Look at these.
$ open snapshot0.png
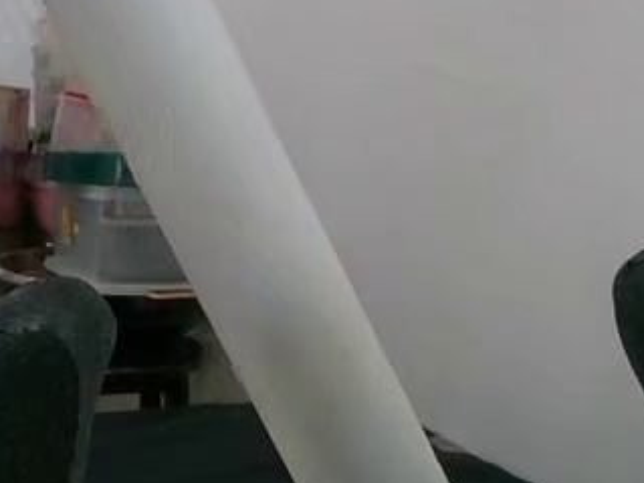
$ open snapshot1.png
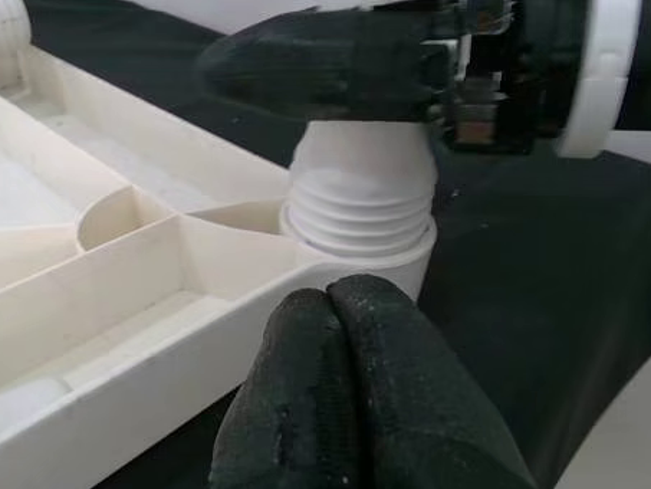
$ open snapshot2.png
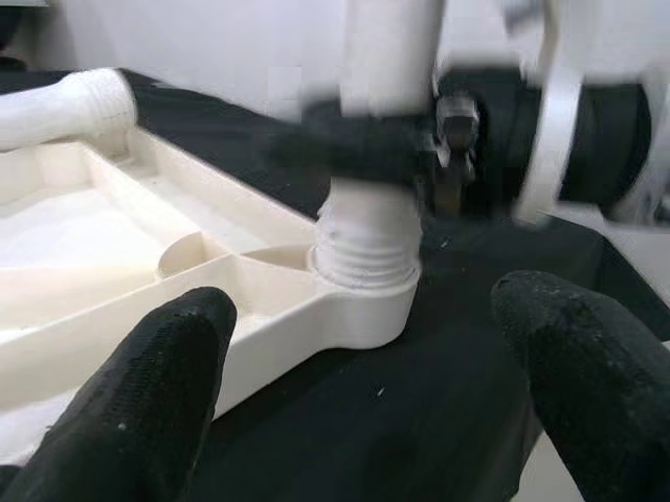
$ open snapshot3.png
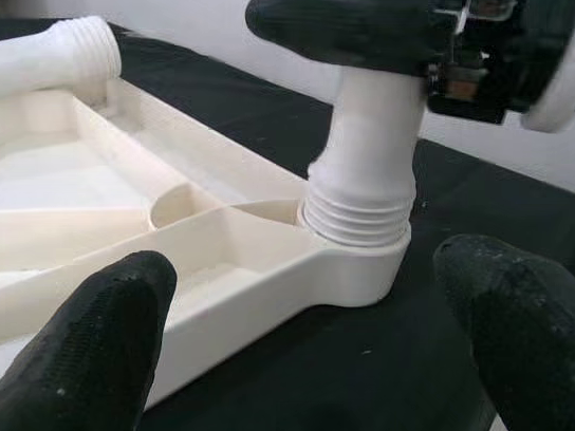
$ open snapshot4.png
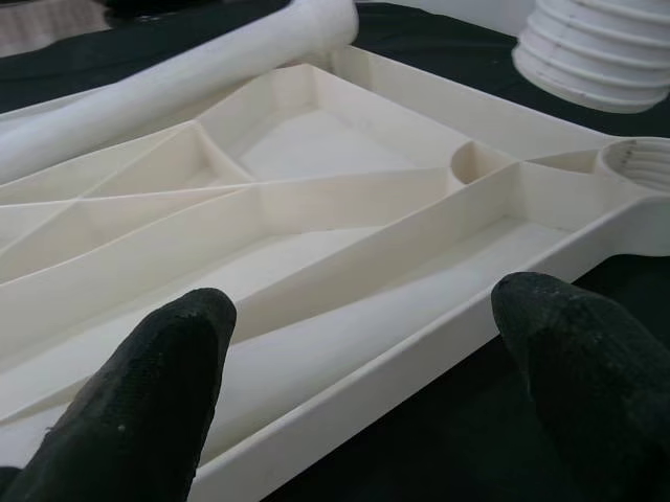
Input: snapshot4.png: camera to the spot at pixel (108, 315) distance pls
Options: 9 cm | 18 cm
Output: 18 cm
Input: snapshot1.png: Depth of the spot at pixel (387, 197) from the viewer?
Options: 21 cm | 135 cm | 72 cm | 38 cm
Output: 21 cm
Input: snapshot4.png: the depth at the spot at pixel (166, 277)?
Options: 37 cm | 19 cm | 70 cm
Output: 19 cm
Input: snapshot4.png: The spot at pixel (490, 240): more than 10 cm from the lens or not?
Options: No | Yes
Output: Yes
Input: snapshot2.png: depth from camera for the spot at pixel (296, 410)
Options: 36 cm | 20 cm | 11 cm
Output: 20 cm
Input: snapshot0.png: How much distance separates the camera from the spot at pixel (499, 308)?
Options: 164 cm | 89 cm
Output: 89 cm
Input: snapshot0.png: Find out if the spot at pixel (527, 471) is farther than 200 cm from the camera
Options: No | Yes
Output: No
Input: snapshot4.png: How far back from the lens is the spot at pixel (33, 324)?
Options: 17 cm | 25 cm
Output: 17 cm
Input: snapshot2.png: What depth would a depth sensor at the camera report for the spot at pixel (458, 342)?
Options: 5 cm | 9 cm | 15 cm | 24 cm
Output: 24 cm
